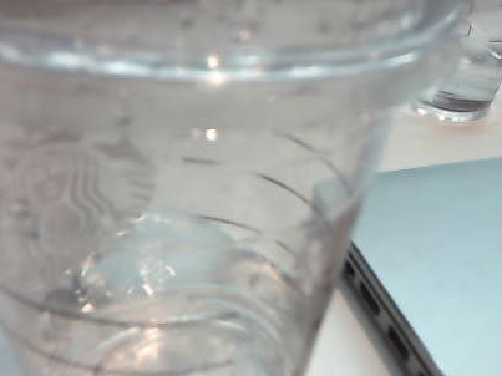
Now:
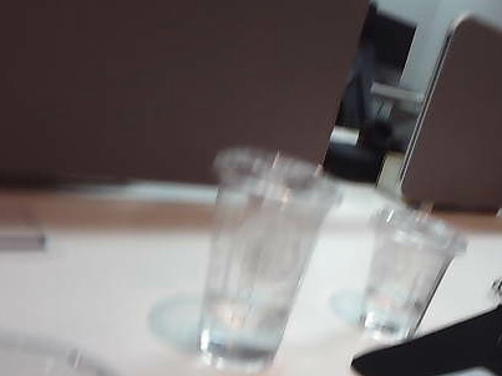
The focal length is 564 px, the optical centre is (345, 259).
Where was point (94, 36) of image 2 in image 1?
out of view
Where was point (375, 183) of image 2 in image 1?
out of view
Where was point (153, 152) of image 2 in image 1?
out of view
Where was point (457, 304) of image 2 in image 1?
out of view
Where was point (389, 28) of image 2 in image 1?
out of view
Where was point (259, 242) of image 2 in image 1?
out of view
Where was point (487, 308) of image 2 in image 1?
out of view
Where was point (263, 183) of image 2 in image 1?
out of view
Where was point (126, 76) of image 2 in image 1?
out of view
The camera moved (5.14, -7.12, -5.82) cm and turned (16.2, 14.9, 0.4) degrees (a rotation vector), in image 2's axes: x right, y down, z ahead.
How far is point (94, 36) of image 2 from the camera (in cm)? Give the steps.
Same point in image 1: out of view, so can't triangulate
Depth ≈ 59.5 cm
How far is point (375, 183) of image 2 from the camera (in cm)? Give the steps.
Same point in image 1: out of view, so can't triangulate
Depth ≈ 122.8 cm
